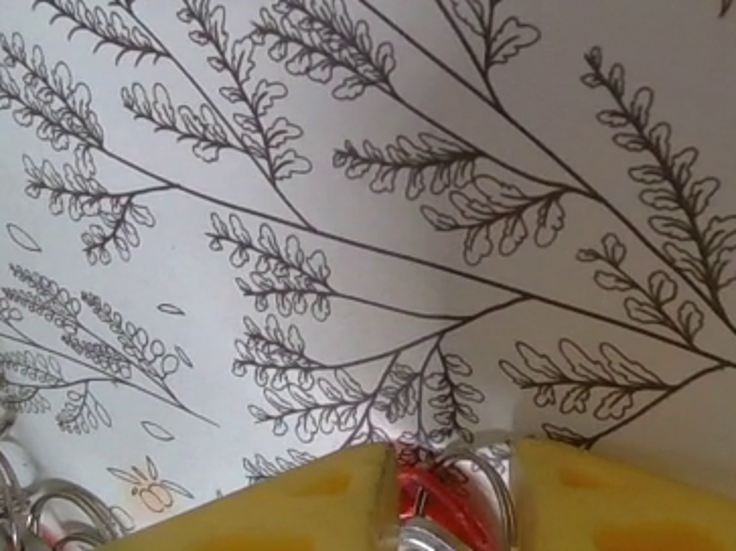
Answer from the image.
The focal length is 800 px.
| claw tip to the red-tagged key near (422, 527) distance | 1.1 centimeters |
